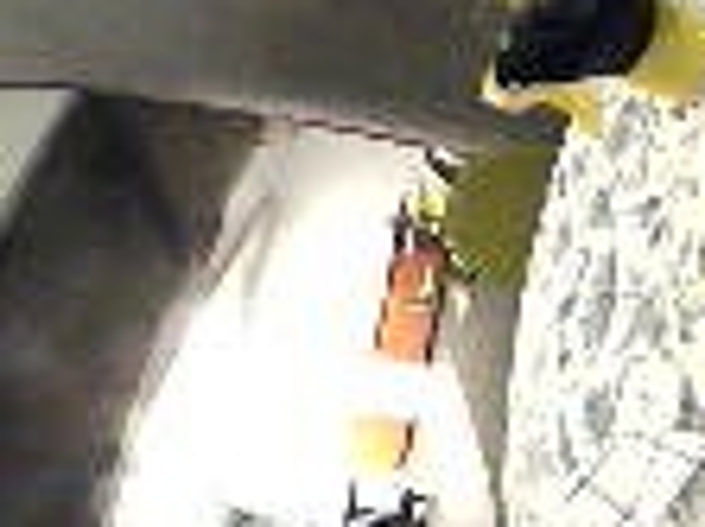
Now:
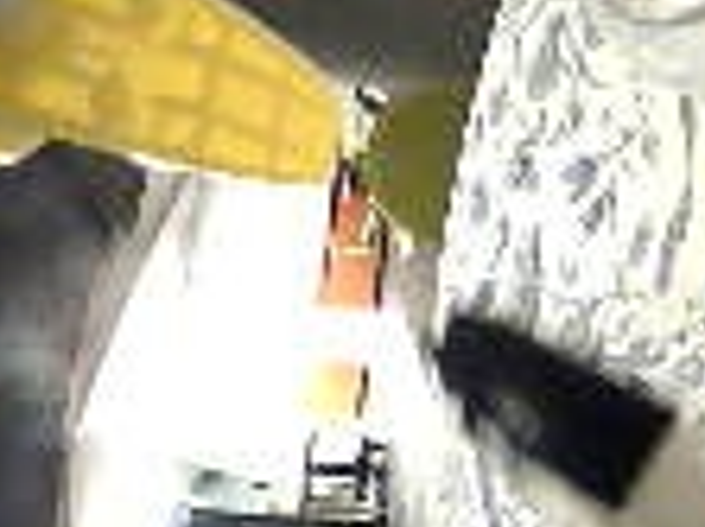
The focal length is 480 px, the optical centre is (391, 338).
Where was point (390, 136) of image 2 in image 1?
[465, 194]
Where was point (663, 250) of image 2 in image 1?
[699, 251]
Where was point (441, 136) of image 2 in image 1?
[510, 196]
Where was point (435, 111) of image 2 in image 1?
[505, 174]
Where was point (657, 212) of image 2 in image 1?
[695, 228]
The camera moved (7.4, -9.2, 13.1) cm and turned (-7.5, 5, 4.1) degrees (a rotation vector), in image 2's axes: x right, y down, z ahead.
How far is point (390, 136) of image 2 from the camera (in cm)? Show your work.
In image 1: (465, 194)
Lens distortion: too large to triangulate
Depth ≈ 136.5 cm
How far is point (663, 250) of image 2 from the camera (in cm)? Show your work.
In image 1: (699, 251)
Lens distortion: too large to triangulate
Depth ≈ 23.9 cm
